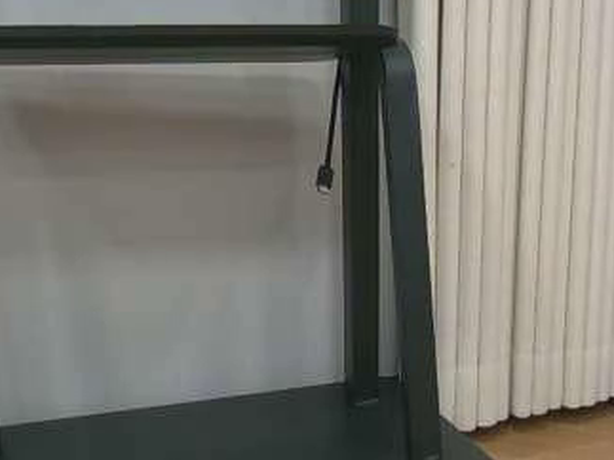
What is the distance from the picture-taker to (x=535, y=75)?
1.054m

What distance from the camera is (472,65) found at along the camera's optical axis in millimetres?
1022

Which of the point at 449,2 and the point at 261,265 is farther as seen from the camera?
the point at 261,265

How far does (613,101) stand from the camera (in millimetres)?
1099

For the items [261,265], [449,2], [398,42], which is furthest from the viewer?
[261,265]

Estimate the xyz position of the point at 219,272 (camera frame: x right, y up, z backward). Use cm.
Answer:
(-12.9, -6.5, -110.0)

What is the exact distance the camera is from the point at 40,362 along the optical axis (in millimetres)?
1032

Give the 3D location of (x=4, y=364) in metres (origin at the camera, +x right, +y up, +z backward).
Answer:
(-0.421, -0.187, -1.017)

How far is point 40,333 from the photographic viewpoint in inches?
40.47

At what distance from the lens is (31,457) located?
91.3cm

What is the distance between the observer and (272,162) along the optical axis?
1.100 metres

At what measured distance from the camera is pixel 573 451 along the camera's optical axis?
107.4 centimetres

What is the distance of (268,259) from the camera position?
44.16 inches

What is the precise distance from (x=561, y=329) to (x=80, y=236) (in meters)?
0.726

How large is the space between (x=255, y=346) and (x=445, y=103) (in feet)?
1.485

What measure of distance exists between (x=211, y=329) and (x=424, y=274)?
390 millimetres

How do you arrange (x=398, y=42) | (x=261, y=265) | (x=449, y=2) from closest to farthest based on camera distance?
(x=398, y=42), (x=449, y=2), (x=261, y=265)

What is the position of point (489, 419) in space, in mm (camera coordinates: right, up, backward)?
(276, -285, -1094)

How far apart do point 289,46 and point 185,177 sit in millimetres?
323

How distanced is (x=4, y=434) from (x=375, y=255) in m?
0.558

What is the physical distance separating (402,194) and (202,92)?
353 mm

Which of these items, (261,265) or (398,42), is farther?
(261,265)
